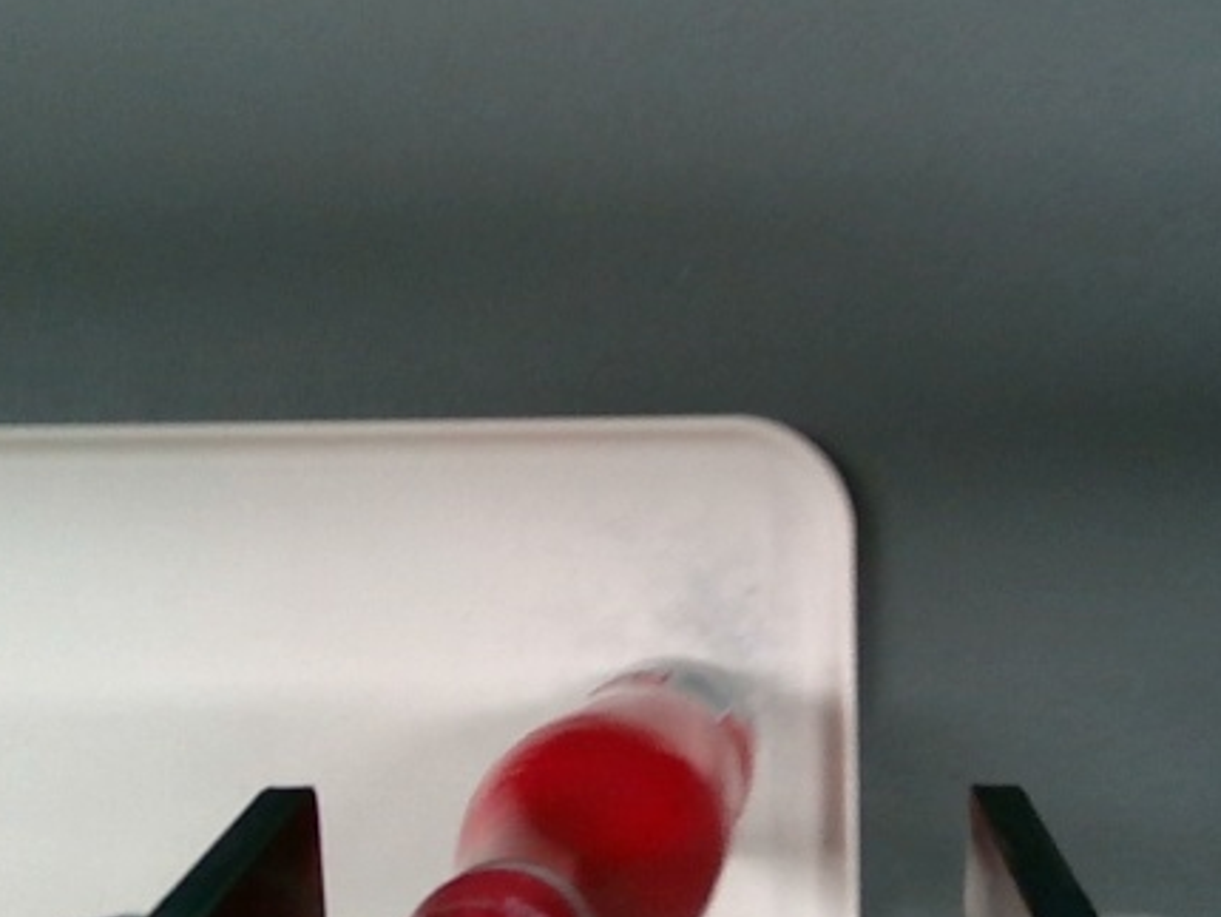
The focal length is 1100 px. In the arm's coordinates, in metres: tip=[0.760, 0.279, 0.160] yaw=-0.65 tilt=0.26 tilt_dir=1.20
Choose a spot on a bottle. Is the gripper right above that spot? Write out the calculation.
Bottle: pixel (594, 830)
Where the gripper would land: (679, 734)
Gap right in the picture ~ -0.012 m
Gap up in the picture ~ -0.012 m
Picture right, in the arm's axes = (cos(yaw), sin(yaw)) = (cos(-0.65), sin(-0.65)) = (0.796, -0.605)
Picture up, in the arm's axes = (-sin(yaw), cos(yaw)) = (0.605, 0.796)
Move = gap right * picture right + gap up * picture up = -0.012 * (0.796, -0.605) + (-0.012) * (0.605, 0.796) = (-0.017, -0.002) m
Goal = tip + move = (0.760, 0.279) + (-0.017, -0.002) = (0.743, 0.277) m
Length of the move = sqrt((-0.017)**2 + (-0.002)**2) = 0.017 m
Lined up (within 0.02 m)? 0.017 < 0.02, so yes
